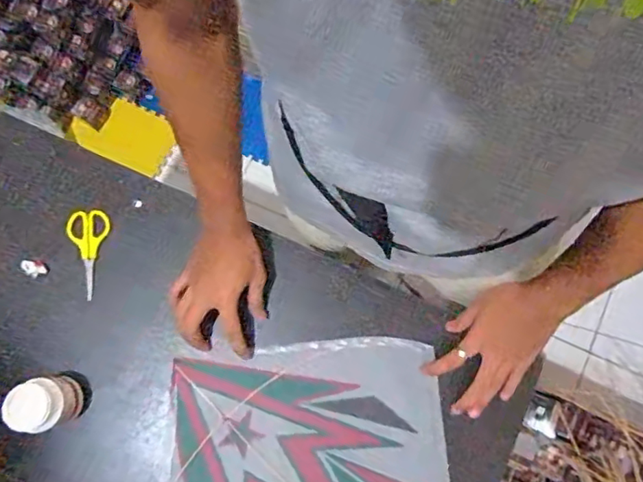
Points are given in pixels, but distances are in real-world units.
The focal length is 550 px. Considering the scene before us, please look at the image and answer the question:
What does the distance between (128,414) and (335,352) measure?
0.860 feet

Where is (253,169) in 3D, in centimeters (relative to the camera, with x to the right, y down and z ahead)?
(-7.7, -8.1, 61.5)

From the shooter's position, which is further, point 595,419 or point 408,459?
point 595,419

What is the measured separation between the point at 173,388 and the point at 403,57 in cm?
52.1

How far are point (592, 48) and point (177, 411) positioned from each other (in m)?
0.589

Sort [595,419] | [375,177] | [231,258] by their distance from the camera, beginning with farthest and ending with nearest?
[595,419] > [231,258] > [375,177]

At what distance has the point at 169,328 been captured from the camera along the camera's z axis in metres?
0.676

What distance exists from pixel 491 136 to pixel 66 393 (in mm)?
538

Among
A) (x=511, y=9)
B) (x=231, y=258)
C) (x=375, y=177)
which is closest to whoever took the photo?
(x=511, y=9)

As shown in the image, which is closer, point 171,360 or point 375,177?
point 375,177

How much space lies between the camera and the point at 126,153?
155.2cm

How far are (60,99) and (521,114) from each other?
1.372 m

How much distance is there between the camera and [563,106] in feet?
0.911

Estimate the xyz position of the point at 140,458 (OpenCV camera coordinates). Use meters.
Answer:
(-0.217, 0.259, 0.658)

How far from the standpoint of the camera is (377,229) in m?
0.469

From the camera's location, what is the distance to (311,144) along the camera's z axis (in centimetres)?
41.1

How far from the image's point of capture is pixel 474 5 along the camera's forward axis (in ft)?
0.779

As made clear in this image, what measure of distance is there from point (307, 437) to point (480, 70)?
516 millimetres

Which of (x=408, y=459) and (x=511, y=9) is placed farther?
(x=408, y=459)

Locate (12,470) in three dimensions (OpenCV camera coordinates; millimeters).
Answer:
(-456, 339, 812)

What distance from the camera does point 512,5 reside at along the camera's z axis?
23.1cm

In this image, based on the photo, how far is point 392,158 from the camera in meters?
0.384

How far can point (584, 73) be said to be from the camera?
0.253 metres
